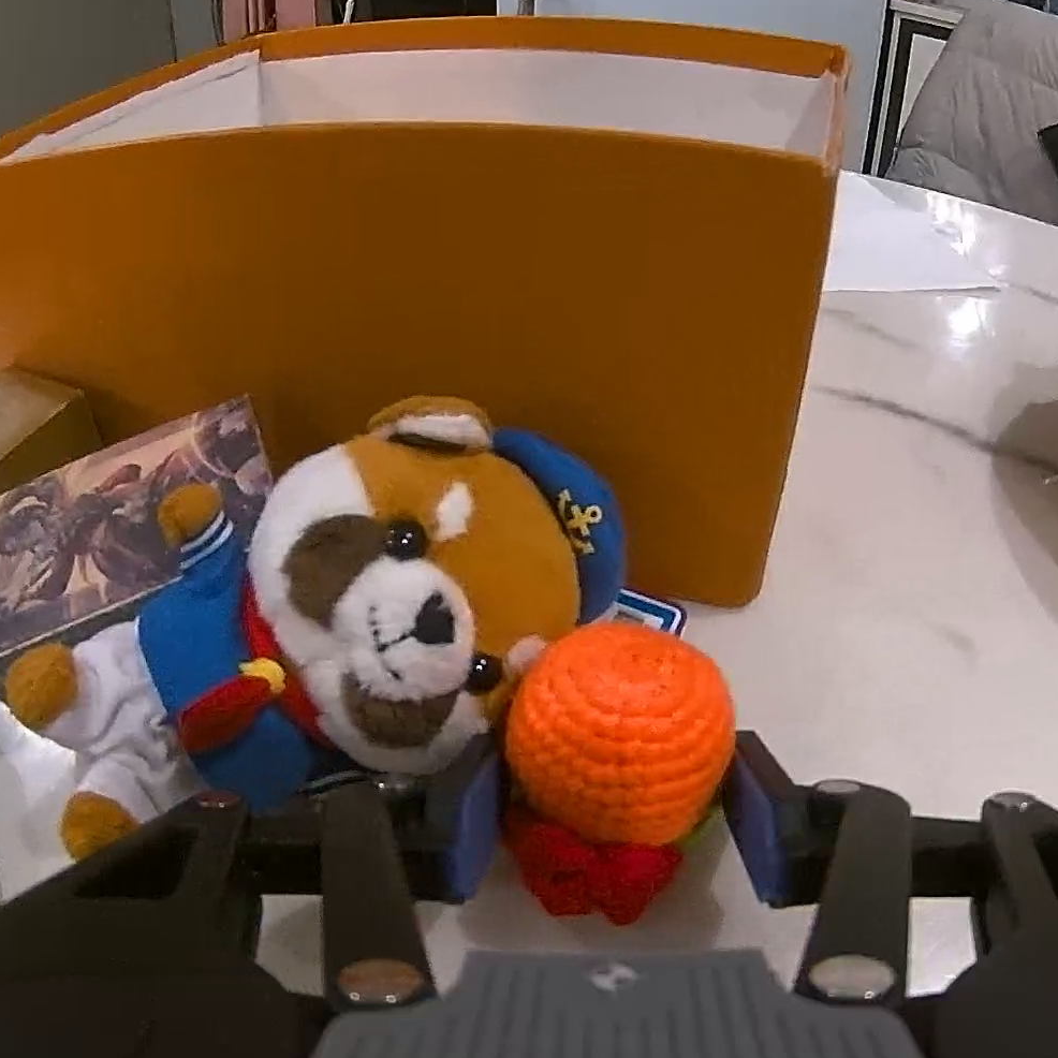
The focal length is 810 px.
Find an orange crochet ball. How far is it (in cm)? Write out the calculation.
Location: (622, 717)
Edges: (579, 835), (659, 633)
Apparent span = sqrt((659 - 579)^2 + (835 - 633)^2) = 217 px
Real span ≈ 3.4 cm
Distance = focal length * real span / apparent span = 810 * 3.4 / 217 = 12.7 cm
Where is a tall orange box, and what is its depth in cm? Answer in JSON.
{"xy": [569, 223], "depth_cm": 14.4}
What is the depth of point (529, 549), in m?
0.15
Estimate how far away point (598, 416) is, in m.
0.17
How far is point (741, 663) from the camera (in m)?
0.20
